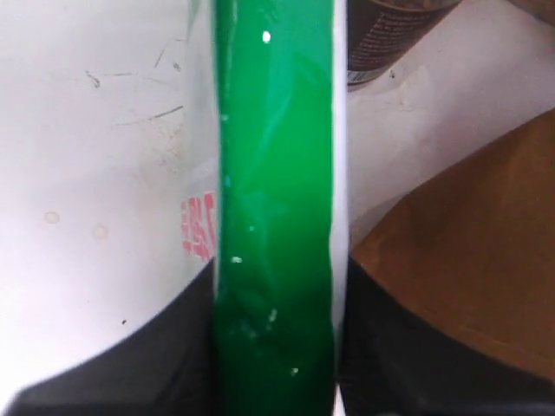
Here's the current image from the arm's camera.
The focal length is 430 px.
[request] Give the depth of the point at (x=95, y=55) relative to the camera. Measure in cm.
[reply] Around 22.1cm.
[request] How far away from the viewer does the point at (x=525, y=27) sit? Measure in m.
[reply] 0.265m.
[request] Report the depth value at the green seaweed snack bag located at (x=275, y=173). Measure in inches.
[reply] Depth: 3.1in.
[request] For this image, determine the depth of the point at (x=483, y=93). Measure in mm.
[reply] Looks like 256mm.
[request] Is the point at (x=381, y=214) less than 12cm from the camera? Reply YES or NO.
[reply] NO.
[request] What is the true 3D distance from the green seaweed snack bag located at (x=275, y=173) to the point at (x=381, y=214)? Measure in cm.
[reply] Around 17.1cm.
